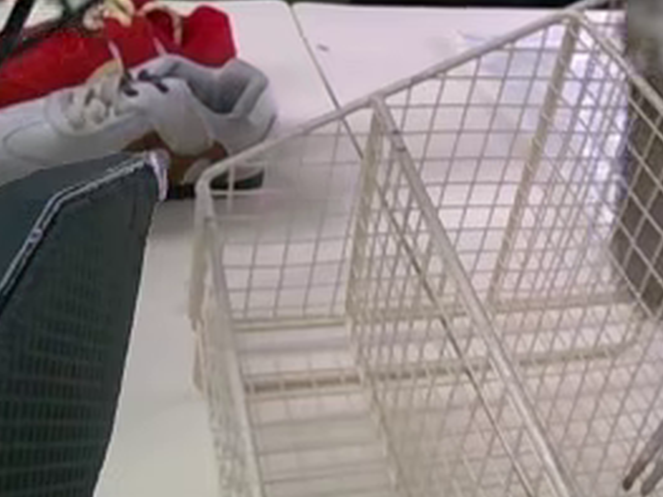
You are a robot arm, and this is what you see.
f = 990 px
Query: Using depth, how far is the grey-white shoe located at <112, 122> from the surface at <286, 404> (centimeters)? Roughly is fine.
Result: 17cm
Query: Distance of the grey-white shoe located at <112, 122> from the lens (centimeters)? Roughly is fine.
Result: 49cm
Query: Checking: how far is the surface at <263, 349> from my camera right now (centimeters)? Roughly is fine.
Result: 44cm
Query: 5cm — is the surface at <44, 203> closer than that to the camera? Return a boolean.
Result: false
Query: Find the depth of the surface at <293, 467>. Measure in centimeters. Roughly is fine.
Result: 39cm
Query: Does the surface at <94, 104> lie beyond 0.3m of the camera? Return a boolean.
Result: true
